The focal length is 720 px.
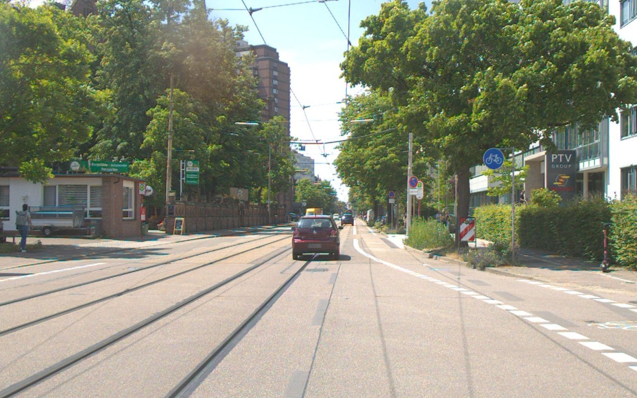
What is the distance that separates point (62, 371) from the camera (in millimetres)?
7274

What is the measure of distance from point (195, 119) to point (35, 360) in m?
50.2

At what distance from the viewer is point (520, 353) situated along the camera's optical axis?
7842 millimetres

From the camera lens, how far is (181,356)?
801cm

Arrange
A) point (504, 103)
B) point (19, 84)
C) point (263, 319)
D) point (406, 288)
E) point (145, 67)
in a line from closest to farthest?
1. point (263, 319)
2. point (406, 288)
3. point (504, 103)
4. point (19, 84)
5. point (145, 67)

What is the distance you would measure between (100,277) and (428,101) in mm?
11240

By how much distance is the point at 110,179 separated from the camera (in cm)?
4057

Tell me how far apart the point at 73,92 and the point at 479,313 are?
25440mm

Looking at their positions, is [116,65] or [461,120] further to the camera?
[116,65]

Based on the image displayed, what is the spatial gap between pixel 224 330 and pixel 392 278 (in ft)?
28.0

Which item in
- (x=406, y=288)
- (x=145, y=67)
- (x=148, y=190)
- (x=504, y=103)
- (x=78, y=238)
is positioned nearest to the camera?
(x=406, y=288)

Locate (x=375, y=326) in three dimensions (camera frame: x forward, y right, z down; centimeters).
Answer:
(998, 78, 168)

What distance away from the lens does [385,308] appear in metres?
11.8

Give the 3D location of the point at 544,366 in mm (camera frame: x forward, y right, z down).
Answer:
(7318, 2303, 1626)

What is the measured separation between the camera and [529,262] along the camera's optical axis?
23000 millimetres

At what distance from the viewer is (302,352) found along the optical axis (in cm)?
805

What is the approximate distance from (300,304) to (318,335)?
342 cm

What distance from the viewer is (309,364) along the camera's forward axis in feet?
24.7

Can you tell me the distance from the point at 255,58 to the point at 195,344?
72.7m

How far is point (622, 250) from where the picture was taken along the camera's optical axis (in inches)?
767

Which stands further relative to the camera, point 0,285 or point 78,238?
point 78,238

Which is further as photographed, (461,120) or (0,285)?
(461,120)

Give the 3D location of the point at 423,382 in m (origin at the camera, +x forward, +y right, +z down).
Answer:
(6.58, 0.96, 1.59)
